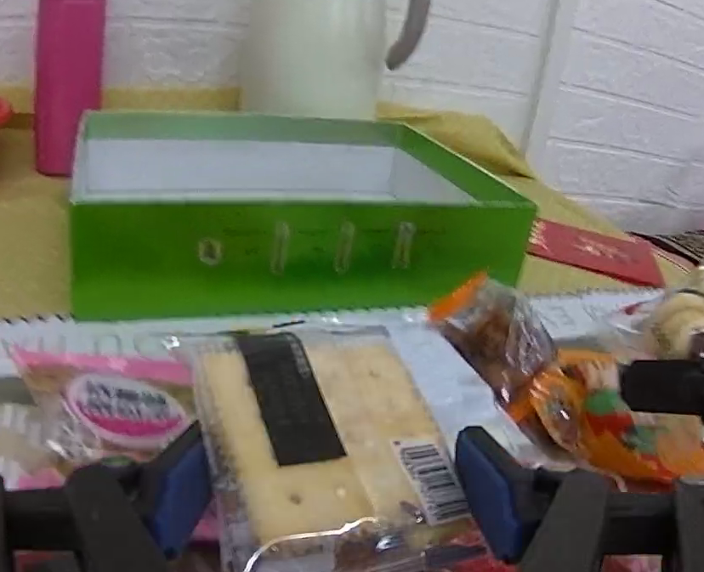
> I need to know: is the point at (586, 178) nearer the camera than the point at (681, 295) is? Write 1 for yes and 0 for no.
0
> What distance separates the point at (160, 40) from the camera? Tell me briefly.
It's about 56.6 centimeters away.
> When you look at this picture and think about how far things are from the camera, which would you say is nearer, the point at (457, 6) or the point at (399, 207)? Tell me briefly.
The point at (399, 207) is closer to the camera.
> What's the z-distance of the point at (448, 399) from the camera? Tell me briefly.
Roughly 26.1 centimeters.
